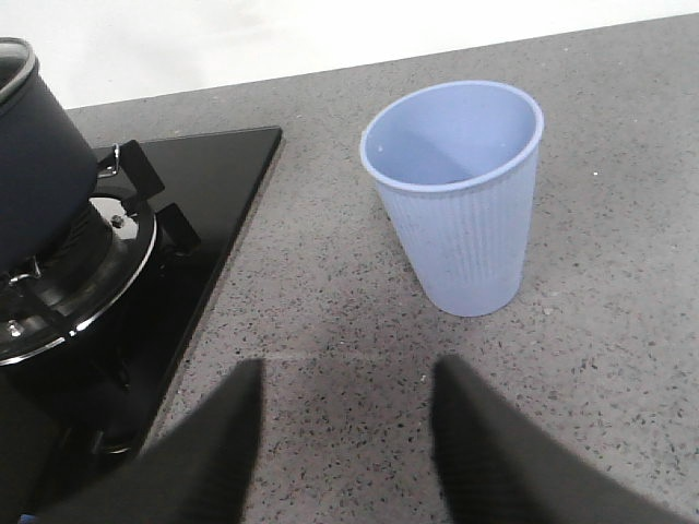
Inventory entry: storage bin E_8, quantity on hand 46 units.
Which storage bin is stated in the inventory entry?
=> The stated storage bin is E_8.
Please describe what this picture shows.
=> The picture shows a pale blue ribbed cup standing on a speckled grey countertop beside a black gas stove with a dark pot on it, with blurred dark shapes, apparently gripper fingers, in the foreground.
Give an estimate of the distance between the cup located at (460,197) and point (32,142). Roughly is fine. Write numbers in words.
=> twenty-seven centimetres
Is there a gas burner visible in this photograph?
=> Yes, there is.
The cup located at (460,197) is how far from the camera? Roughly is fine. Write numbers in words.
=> twenty-two centimetres
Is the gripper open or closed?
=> The gripper appears to be open, as there is a clear gap between its two blurred fingers.
